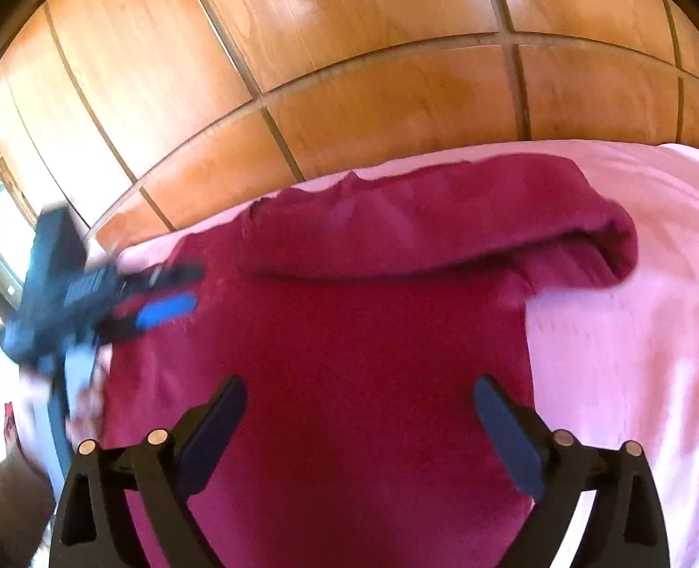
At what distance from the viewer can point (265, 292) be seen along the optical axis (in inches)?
8.83

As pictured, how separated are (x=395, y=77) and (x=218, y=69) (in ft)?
0.94

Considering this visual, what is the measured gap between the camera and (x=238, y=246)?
0.994 feet

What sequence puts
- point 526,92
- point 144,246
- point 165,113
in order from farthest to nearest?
1. point 144,246
2. point 165,113
3. point 526,92

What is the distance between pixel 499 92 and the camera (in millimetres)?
319

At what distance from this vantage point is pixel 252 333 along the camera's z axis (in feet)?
0.65

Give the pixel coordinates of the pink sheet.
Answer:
(641,313)

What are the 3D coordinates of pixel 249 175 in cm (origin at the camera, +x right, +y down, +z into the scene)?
(-19.0, -20.8, 50.5)

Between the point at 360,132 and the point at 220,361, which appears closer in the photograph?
the point at 220,361

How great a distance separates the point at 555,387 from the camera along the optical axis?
0.11 m

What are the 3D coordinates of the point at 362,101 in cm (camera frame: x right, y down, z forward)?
(1.8, -27.8, 37.8)

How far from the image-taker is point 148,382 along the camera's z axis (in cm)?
21.1

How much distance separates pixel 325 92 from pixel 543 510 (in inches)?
19.18

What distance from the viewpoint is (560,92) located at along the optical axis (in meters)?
0.28

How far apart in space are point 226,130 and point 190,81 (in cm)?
12.5

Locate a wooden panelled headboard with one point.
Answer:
(359, 79)

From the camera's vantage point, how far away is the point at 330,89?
0.37 metres

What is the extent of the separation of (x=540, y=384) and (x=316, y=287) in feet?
0.51

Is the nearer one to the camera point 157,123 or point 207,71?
point 207,71
